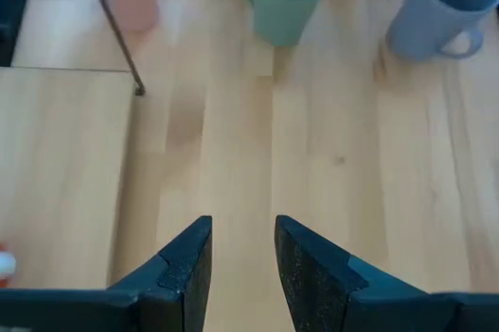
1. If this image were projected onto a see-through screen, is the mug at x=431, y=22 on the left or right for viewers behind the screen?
left
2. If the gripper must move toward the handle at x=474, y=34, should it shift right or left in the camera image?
right
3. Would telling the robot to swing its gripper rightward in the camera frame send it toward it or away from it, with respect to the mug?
toward it
